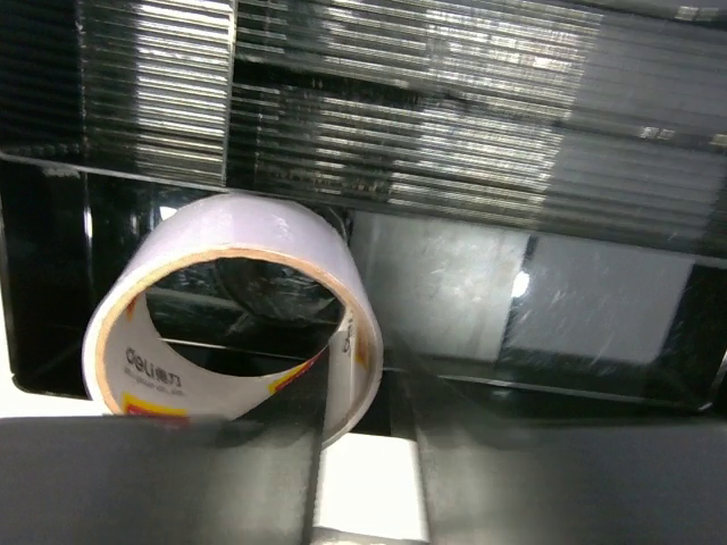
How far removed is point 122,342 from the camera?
131 millimetres

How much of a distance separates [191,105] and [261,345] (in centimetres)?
11.1

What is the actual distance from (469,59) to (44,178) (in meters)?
0.17

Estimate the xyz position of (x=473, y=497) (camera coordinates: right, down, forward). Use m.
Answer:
(0.014, 0.030, 0.062)

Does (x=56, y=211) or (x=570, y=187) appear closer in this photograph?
(x=56, y=211)

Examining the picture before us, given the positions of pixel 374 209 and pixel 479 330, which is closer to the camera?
pixel 374 209

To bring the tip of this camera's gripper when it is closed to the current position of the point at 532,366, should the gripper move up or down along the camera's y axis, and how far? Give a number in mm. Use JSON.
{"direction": "down", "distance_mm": 25}

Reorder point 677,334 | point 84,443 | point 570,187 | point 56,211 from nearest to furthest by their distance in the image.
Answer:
1. point 84,443
2. point 56,211
3. point 570,187
4. point 677,334

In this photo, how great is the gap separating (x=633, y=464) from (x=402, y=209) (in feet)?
0.56

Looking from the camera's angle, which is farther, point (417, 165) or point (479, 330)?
point (479, 330)

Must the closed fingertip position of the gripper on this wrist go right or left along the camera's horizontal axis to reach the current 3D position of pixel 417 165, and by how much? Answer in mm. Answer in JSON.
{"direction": "right", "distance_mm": 20}

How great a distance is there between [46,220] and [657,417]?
0.943ft

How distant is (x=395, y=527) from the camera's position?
25.7 cm

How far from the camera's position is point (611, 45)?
17.4 centimetres

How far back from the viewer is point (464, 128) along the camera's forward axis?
0.18m

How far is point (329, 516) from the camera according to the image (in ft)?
0.83

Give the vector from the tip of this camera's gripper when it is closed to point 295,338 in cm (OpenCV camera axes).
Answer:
(-3.6, 1.1, 6.7)

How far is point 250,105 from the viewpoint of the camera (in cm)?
17.8

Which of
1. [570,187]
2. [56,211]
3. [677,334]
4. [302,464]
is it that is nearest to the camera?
[302,464]

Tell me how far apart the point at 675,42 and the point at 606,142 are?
43 mm

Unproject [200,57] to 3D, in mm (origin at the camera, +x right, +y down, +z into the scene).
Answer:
(-67, -87, 173)

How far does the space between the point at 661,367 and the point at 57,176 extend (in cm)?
28.3

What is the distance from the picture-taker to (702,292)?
0.681 feet

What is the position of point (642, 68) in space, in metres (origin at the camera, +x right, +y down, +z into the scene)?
(0.108, -0.085, 0.177)

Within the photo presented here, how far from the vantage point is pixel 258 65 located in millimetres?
174

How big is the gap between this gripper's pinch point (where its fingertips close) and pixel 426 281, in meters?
0.07

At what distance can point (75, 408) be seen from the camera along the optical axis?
22.7 centimetres
